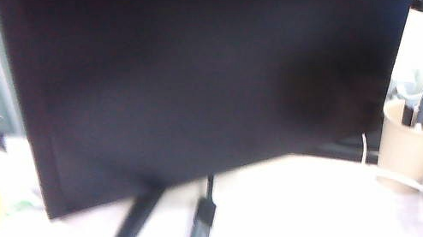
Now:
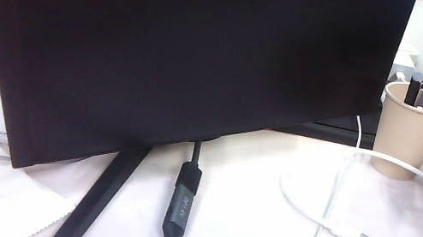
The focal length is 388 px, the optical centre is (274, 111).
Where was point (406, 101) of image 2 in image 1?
[403, 122]
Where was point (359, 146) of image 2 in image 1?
[365, 162]
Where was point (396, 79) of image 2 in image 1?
[396, 93]
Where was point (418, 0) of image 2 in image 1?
[412, 12]
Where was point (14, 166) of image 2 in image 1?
[50, 217]
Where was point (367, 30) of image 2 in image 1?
[361, 59]
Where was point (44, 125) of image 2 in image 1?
[73, 181]
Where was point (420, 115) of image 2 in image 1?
[416, 136]
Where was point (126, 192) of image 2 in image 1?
[150, 229]
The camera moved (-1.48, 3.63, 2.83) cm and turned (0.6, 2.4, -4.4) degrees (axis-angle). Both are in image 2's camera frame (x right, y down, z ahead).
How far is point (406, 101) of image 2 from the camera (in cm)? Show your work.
In image 1: (403, 122)
Lens distortion: small
With the camera's turn undone = (403, 122) rotated by (-0.6, -2.4, 4.4) degrees = (384, 135)
Shift in y = 135 - 101 = 34 px
Pixels from centre = 135 - 111 = 24 px
Depth = (focal length · move down - pixels from centre · move ahead) / shift = (388 · 3.63 - 24 · 2.83) / 34 = (1408.44 - 67.92) / 34 = 1340.52 / 34 = 39.4 cm
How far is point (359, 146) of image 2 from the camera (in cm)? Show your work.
In image 1: (365, 162)
Lens distortion: small
With the camera's turn undone = (365, 162) rotated by (-0.6, -2.4, 4.4) degrees = (344, 172)
Shift in y = 172 - 146 = 26 px
Pixels from centre = 172 - 111 = 61 px
Depth = (focal length · move down - pixels from centre · move ahead) / shift = (388 · 3.63 - 61 · 2.83) / 26 = (1408.44 - 172.63) / 26 = 1235.81 / 26 = 47.5 cm
